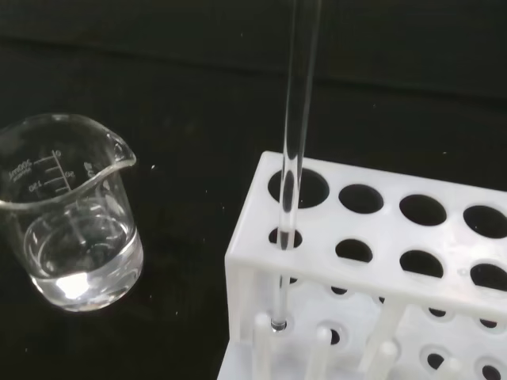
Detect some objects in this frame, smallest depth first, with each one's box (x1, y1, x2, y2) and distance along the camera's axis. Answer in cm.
1. white test tube rack: [219, 152, 507, 380], 20.2 cm
2. glass beaker: [0, 114, 143, 311], 25.2 cm

